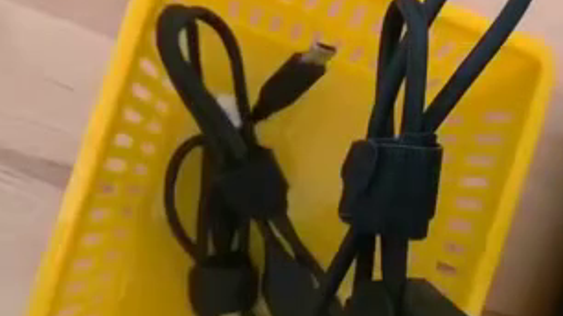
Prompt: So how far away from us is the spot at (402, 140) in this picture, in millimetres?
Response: 106 millimetres

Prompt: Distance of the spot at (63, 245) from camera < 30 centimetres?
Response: yes

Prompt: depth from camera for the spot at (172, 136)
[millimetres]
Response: 204 millimetres

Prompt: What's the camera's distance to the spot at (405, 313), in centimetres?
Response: 8.8 centimetres

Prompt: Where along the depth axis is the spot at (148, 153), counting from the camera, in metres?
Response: 0.193 metres

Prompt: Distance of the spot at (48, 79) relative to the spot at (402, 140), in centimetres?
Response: 14.3 centimetres

